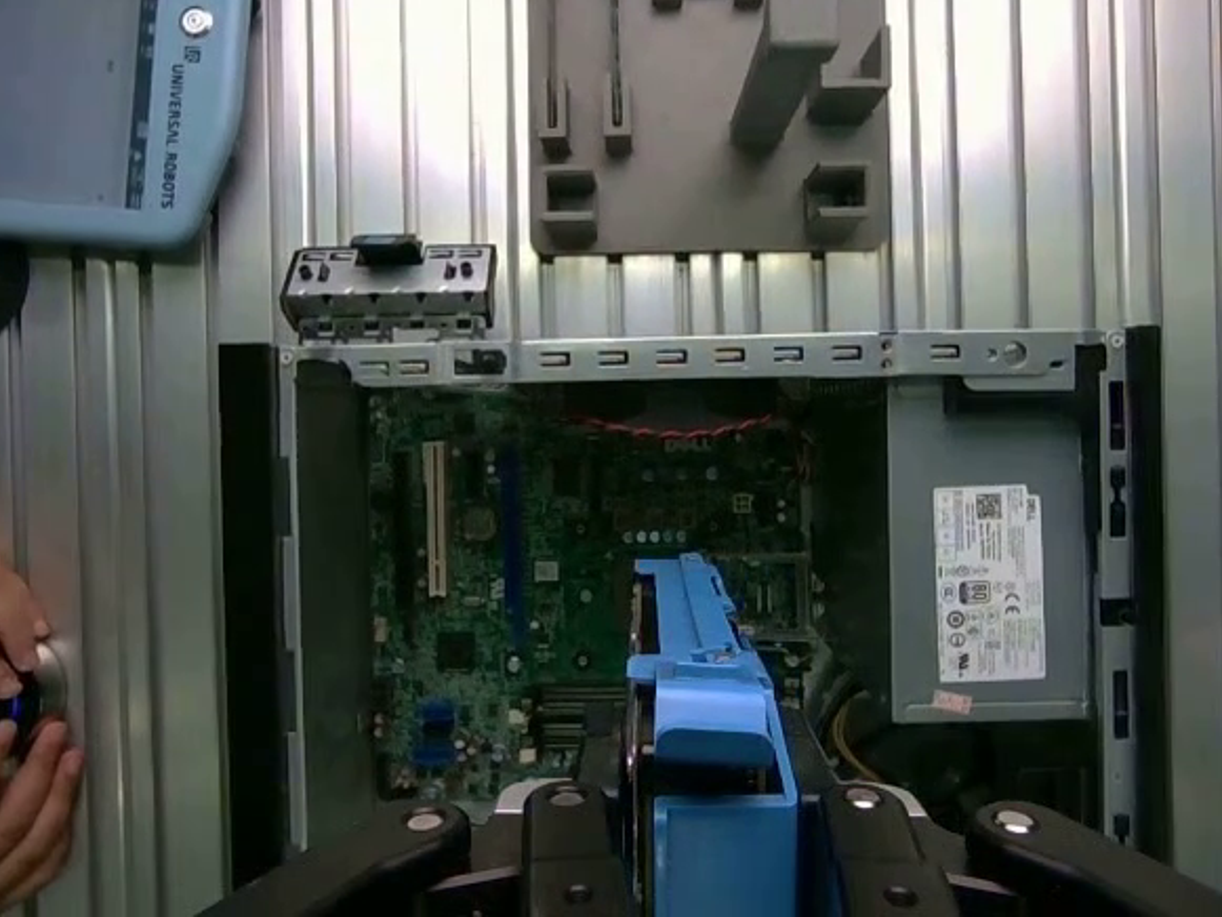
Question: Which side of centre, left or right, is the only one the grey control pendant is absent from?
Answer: right

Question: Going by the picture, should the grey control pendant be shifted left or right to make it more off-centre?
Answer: left

